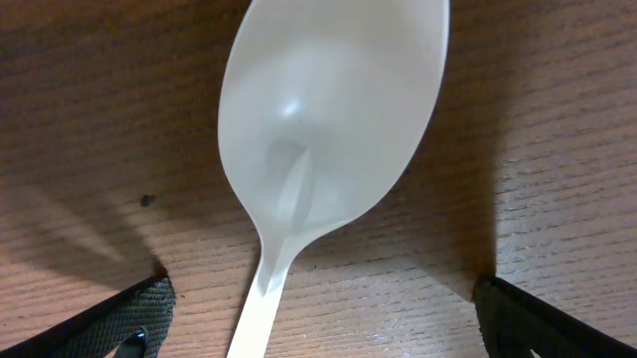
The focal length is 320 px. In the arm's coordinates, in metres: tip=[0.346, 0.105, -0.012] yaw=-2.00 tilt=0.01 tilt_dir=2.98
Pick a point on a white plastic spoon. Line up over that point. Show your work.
White plastic spoon: pixel (332, 78)
Going straight down, the gripper lands at: (317, 291)
Offset right in the picture ≈ 0.003 m
Offset up in the picture ≈ 0.062 m
Picture right, in the arm's axes = (cos(yaw), sin(yaw)) = (cos(-2.00), sin(-2.00)) = (-0.416, -0.909)
Picture up, in the arm's axes = (-sin(yaw), cos(yaw)) = (0.909, -0.416)
Move = offset right × picture right + offset up × picture up = 0.003 × (-0.416, -0.909) + 0.062 × (0.909, -0.416) = (0.055, -0.029) m
Target = tip + move = (0.346, 0.105) + (0.055, -0.029) = (0.401, 0.076) m
Length of the move = √(0.055² + (-0.029)²) = 0.062 m
Lined up before the move (within 0.02 m)? 0.062 ≥ 0.02, so no
